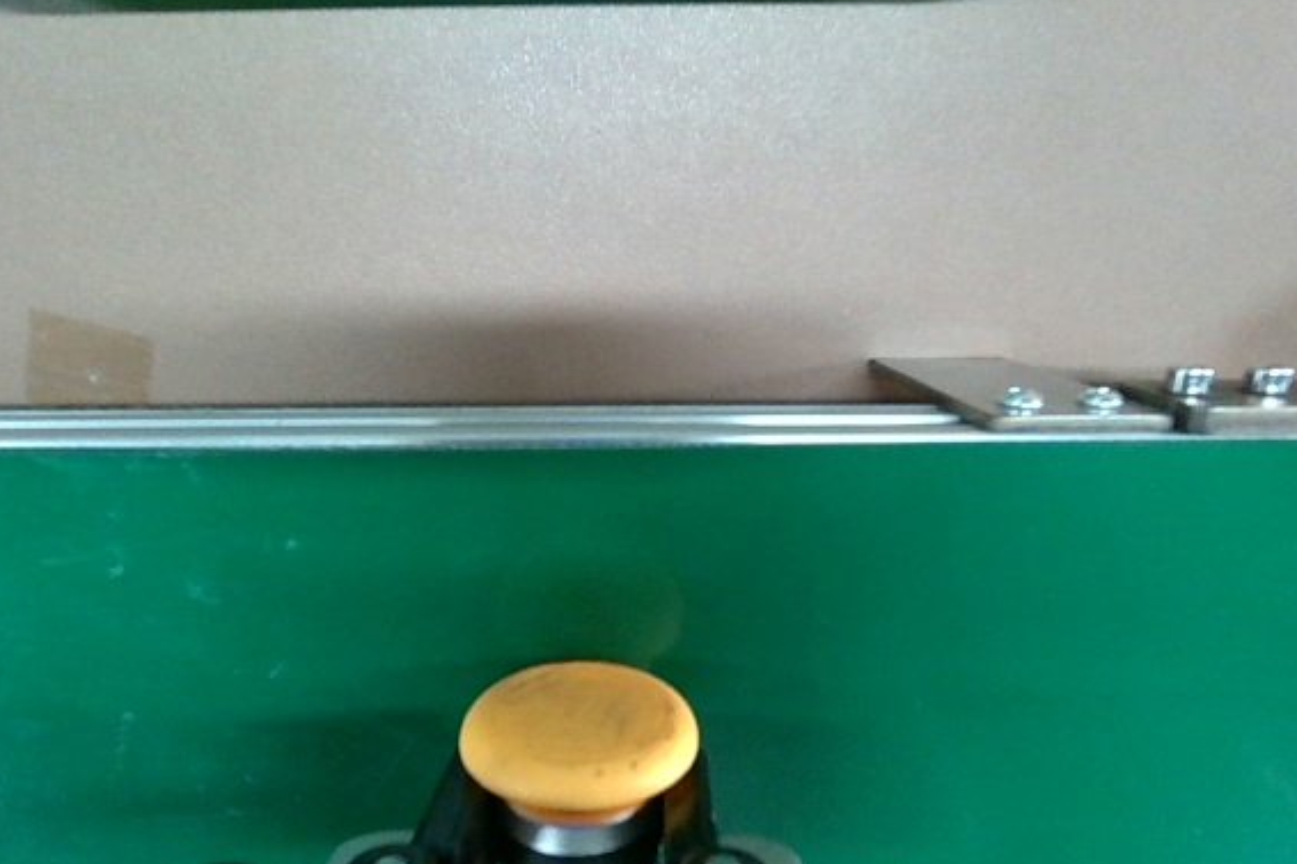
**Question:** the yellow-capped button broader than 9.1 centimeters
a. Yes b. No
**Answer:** b

